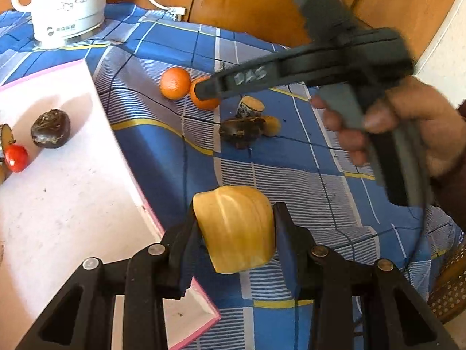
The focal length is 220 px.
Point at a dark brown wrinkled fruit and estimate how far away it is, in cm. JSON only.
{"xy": [51, 128], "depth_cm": 15.2}
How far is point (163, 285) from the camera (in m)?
0.061
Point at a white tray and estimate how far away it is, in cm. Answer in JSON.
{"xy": [93, 215], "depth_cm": 14.4}
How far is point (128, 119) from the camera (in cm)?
19.6
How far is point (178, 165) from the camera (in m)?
0.177
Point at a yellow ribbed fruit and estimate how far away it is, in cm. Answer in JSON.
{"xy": [233, 215], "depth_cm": 10.2}
